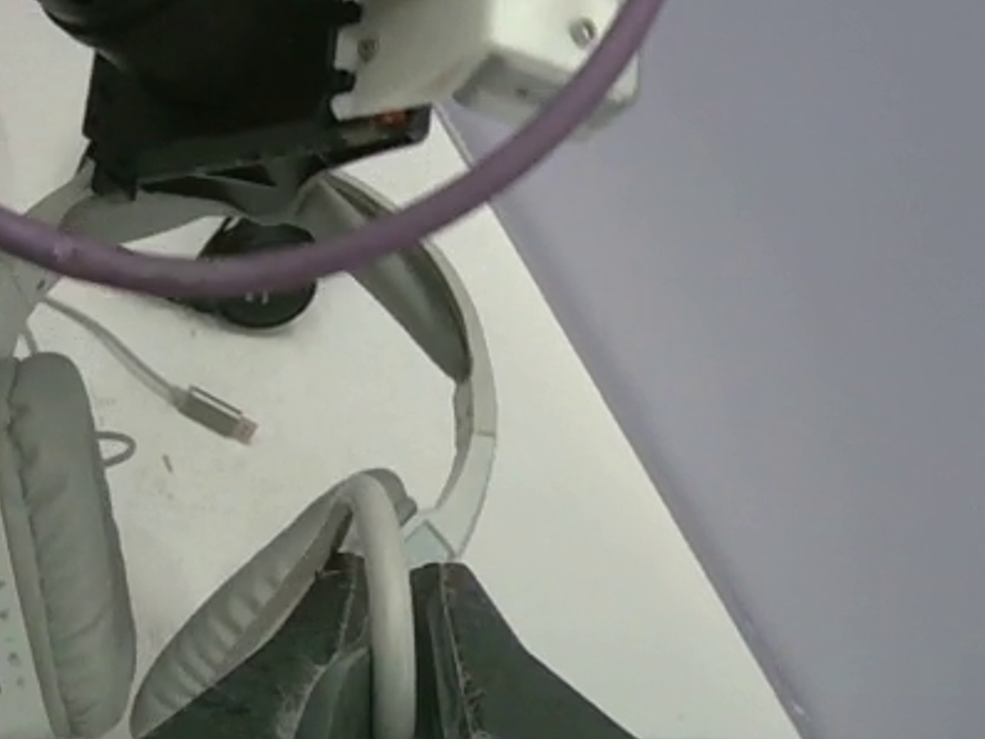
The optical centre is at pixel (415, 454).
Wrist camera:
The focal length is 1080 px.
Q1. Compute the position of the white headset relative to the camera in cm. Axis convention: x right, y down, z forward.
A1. [-10.7, 2.9, 28.8]

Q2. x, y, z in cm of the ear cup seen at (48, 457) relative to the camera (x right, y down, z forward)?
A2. [-10.5, 0.1, 30.8]

